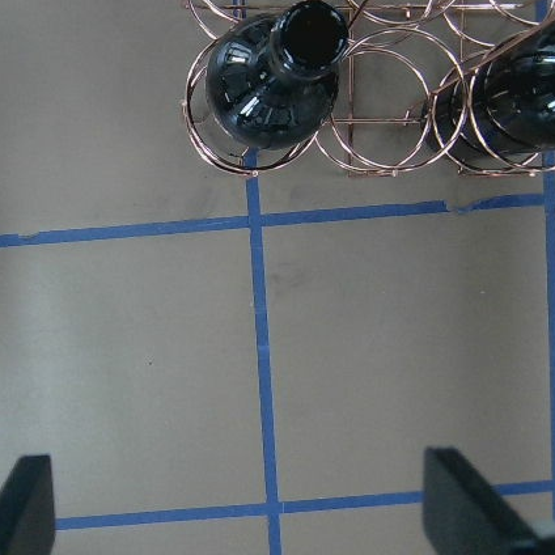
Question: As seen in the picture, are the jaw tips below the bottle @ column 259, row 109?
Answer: yes

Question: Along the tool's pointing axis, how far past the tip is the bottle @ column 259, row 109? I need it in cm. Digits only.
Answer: 15.9

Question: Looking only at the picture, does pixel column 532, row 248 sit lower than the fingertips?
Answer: no

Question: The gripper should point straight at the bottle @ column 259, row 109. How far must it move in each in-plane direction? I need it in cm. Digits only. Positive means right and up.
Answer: (2.4, 11.2)

